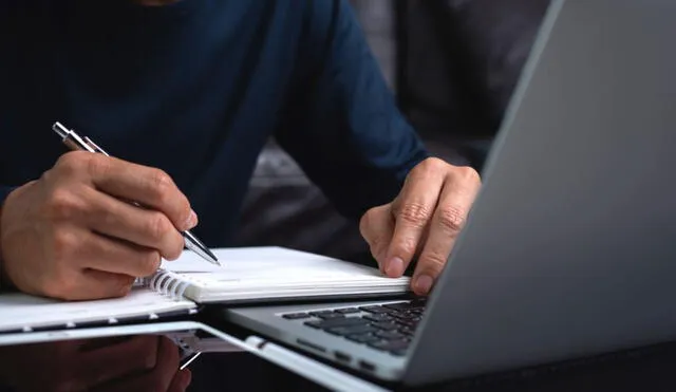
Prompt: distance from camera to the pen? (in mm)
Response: 902 mm

